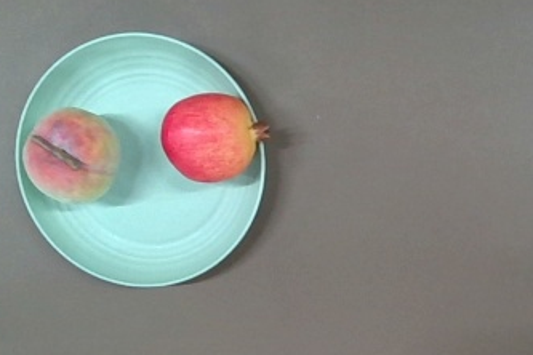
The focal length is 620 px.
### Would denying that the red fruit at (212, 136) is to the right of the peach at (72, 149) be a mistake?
yes

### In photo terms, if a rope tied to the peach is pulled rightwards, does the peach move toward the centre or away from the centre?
toward the centre

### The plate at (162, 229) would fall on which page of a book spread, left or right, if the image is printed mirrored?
right

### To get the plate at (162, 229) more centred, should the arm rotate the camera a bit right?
no

